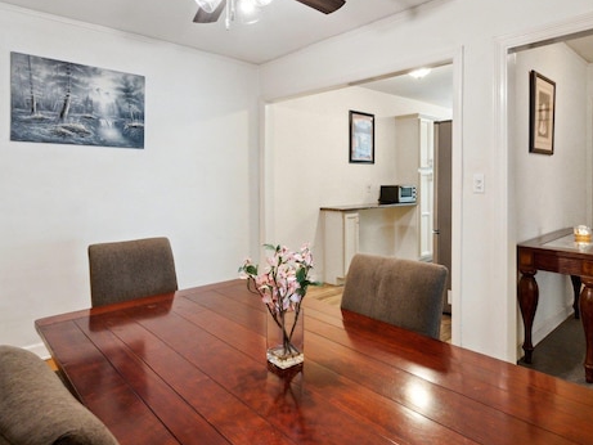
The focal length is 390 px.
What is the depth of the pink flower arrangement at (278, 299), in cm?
117.7
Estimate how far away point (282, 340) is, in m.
1.191
